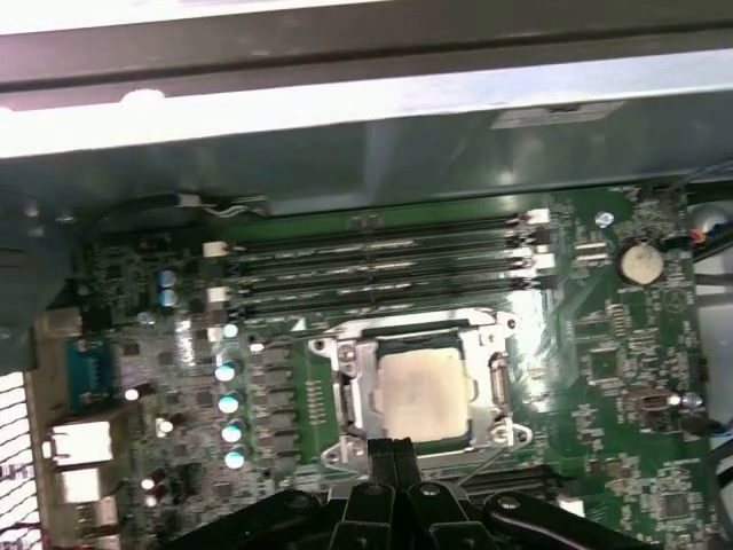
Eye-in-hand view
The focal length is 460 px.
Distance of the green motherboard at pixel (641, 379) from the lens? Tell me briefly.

Around 0.225 metres.

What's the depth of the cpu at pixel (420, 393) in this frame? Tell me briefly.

Approximately 0.213 metres.

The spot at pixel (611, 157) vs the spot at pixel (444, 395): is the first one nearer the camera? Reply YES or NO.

YES

